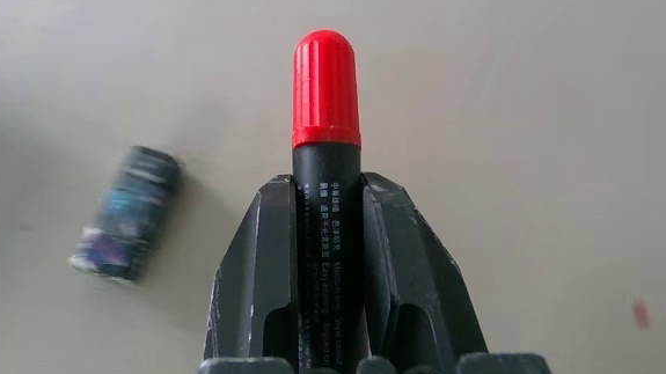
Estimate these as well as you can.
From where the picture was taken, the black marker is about 0.110 m away.
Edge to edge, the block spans 0.021 m.
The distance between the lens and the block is 0.139 m.
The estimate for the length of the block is 0.042 m.
